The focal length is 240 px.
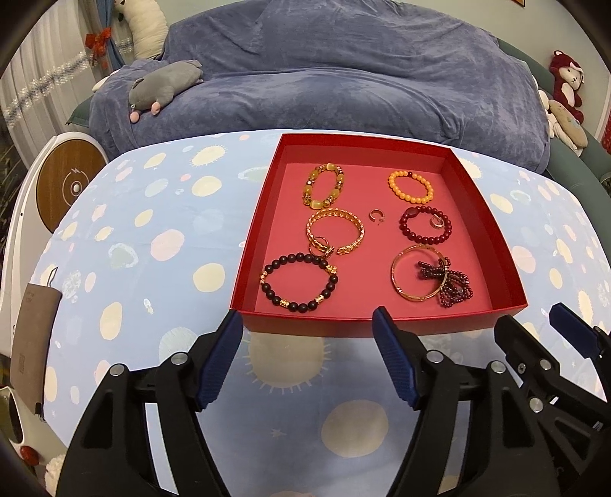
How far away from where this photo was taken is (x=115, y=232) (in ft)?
0.868

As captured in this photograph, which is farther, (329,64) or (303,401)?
(329,64)

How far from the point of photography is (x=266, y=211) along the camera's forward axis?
230 mm

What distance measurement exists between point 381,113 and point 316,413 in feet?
2.743

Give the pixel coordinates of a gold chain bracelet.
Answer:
[335, 229]

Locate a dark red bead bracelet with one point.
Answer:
[425,224]

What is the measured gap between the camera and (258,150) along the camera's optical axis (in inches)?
13.98

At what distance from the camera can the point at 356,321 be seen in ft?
0.466

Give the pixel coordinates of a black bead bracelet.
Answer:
(300,282)

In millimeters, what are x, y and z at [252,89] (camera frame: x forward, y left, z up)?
(745, 206, 618)

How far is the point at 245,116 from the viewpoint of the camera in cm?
72.3

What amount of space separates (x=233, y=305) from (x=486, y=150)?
1.035 meters

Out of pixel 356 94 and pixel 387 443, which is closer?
pixel 387 443

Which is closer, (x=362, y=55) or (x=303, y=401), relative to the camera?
(x=303, y=401)

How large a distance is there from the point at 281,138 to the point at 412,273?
0.224 m

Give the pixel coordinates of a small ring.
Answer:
(377,216)

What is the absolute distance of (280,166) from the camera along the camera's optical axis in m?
0.283

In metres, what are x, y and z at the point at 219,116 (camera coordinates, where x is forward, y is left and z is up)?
(0.722, 0.319, 0.486)

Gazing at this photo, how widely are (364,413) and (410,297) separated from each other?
10.7 centimetres

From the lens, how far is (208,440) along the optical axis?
12.8cm

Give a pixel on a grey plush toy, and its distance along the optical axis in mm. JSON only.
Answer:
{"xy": [160, 86], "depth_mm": 689}

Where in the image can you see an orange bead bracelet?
[411,185]

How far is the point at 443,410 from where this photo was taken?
0.046m
